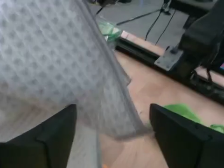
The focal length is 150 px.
Prompt: What distance is the waffle weave at (x=38, y=65) from the robot's fingertips? Use millimeters. Number only.
Response: 62

